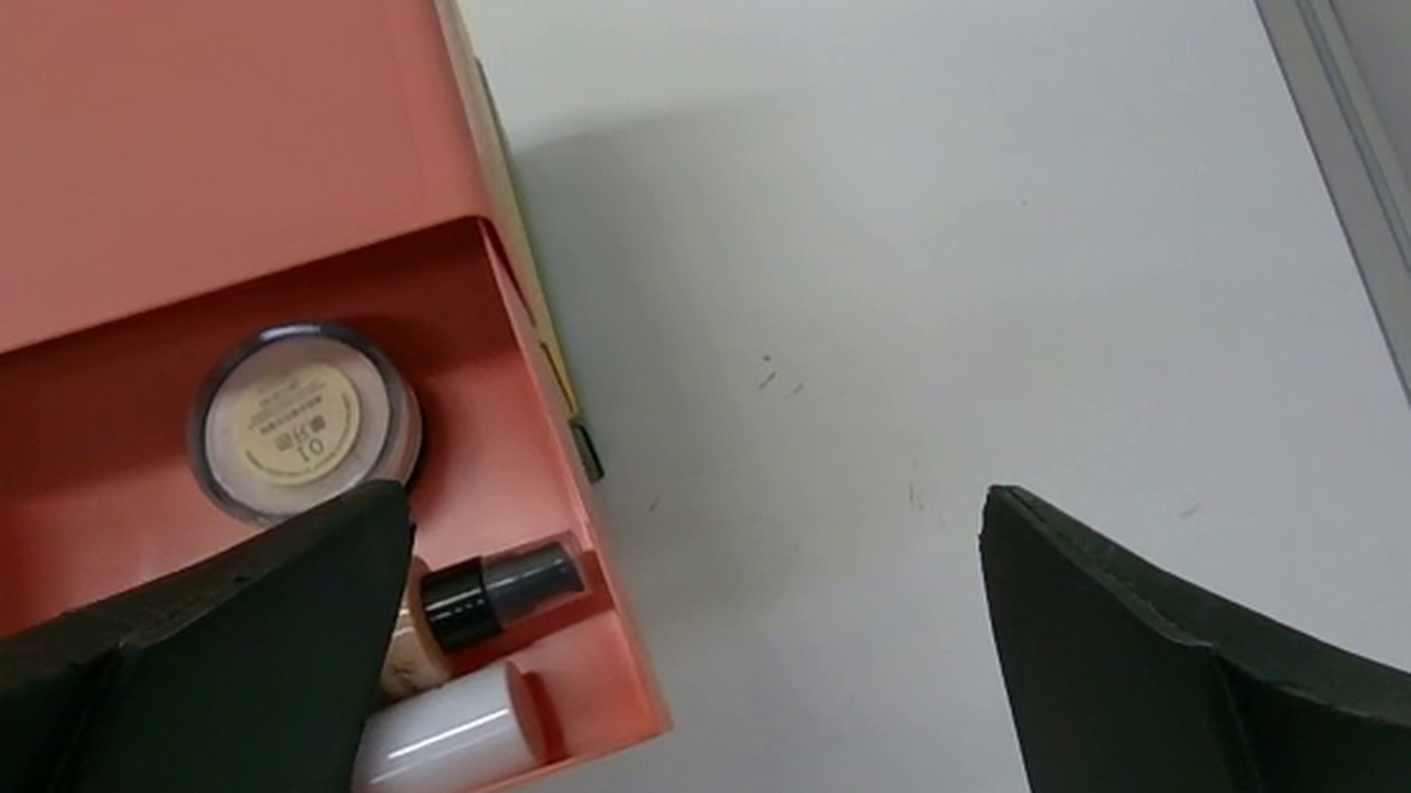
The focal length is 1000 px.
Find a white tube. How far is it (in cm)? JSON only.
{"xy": [461, 738], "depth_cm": 25.2}
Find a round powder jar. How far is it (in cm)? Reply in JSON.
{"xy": [303, 415], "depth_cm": 28.6}
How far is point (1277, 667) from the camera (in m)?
0.080
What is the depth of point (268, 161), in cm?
26.8
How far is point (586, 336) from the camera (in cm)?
48.8
